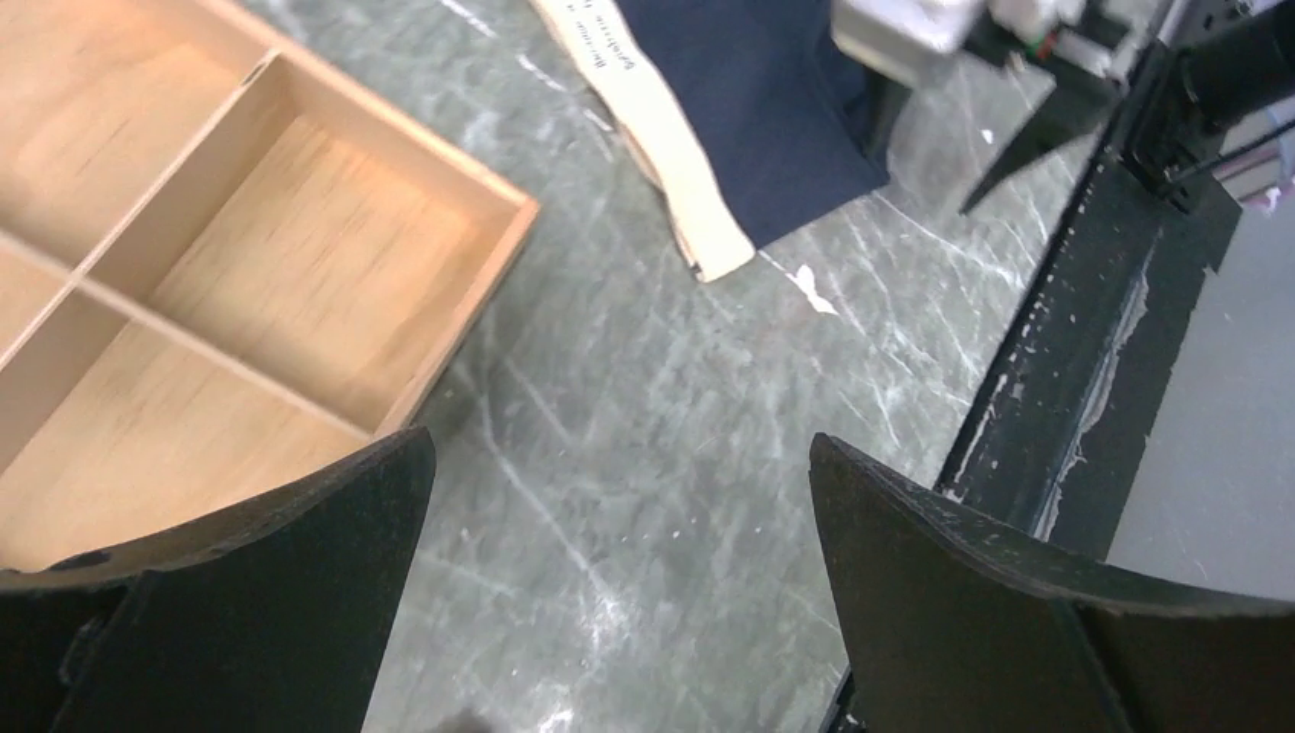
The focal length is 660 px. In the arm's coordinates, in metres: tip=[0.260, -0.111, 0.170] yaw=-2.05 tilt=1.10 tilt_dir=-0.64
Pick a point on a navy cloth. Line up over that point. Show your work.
Navy cloth: pixel (767, 83)
Spot straight below the gripper: (529, 470)
Gap right in the image ≈ 0.122 m
Gap up in the image ≈ 0.217 m
Image right, in the arm's axes = (cos(yaw), sin(yaw)) = (cos(-2.05), sin(-2.05)) = (-0.461, -0.887)
Image up, in the arm's axes = (-sin(yaw), cos(yaw)) = (0.887, -0.461)
Move = gap right * image right + gap up * image up = 0.122 * (-0.461, -0.887) + 0.217 * (0.887, -0.461) = (0.136, -0.208) m
Target = tip + move = (0.260, -0.111) + (0.136, -0.208) = (0.396, -0.319) m
Distance to move = sqrt(0.136^2 + (-0.208)^2) = 0.249 m
Lined up before moving (within 0.02 m)? 0.249 >= 0.02, so no
